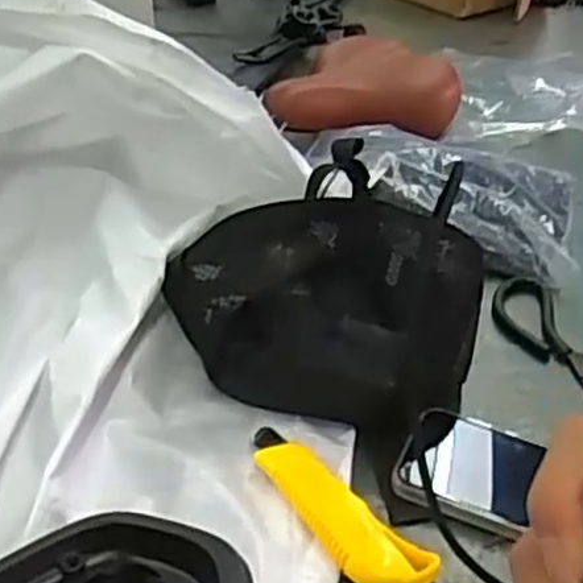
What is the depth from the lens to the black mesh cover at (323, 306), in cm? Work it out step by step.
Edges: (162, 283), (484, 283)
Real size across the view ≈ 22.9 cm
Apparent size = 484 − 162 = 322 px
Focal length ≈ 850 px
Distance = focal length × real size ÷ apparent size = 850 × 22.9 ÷ 322 = 60.5 cm
